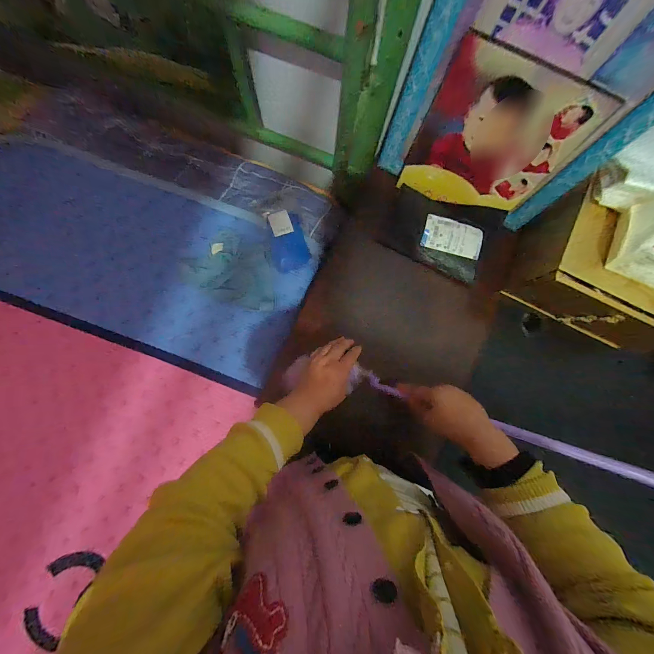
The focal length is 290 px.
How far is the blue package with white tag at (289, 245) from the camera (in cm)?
80.0
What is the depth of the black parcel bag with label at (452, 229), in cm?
66.0
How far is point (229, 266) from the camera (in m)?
0.80
